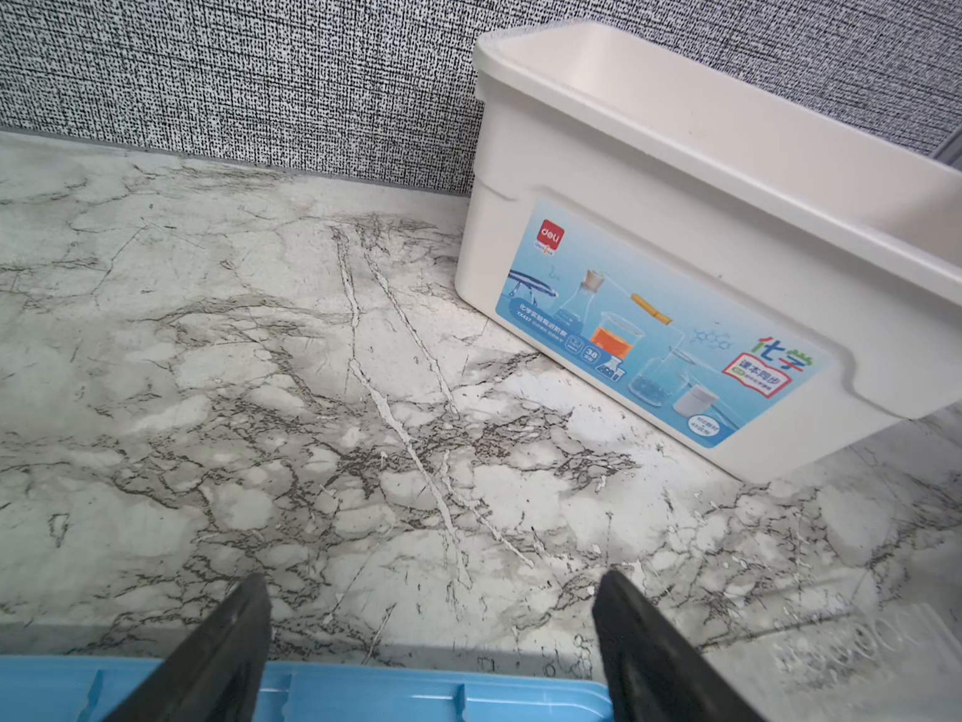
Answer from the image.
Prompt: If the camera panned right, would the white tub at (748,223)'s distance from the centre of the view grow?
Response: no

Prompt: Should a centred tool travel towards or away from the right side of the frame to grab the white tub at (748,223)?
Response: towards

